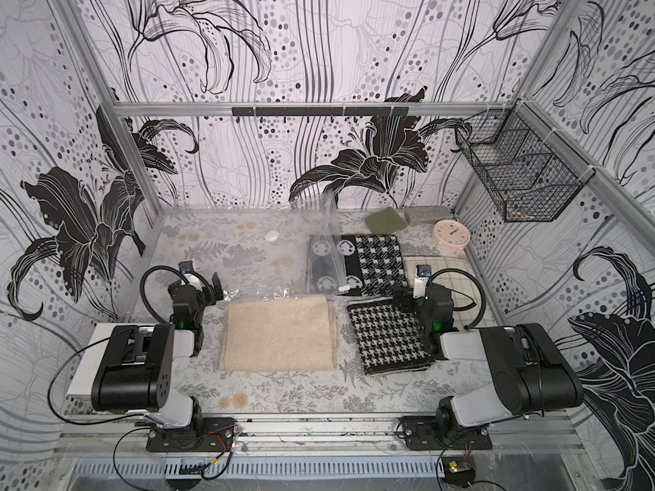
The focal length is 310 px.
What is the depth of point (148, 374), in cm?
46.0
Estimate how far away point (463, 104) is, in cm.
94.7
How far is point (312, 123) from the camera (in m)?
0.999
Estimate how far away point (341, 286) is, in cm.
89.6
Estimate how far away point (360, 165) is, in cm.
112.3
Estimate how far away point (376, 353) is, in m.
0.838
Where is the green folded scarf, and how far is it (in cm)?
(385, 221), 115.1 cm
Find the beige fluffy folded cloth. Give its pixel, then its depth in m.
(274, 333), 0.885 m
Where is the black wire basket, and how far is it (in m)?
(521, 161), 0.924 m
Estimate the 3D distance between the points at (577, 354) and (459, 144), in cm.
65.0
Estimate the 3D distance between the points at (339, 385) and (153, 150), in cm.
93.4
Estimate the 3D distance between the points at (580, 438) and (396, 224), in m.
0.723
